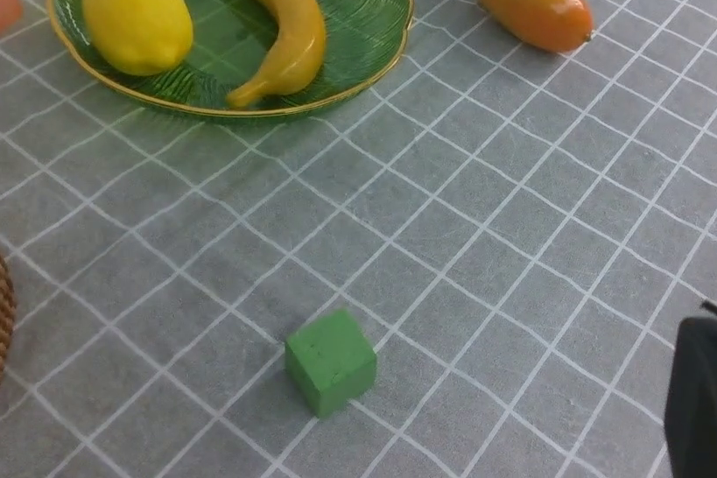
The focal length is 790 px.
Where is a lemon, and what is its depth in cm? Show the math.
Pixel: (137, 13)
Edges: (89, 35), (184, 1)
Size in the image = sqrt((184 - 89)^2 + (35 - 1)^2) = 101 px
Actual size ≈ 6.3 cm
Distance from the camera = focal length * actual size / size in the image = 790 * 6.3 / 101 = 49.3 cm
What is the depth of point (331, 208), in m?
0.486
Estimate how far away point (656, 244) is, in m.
0.502
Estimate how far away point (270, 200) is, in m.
0.484
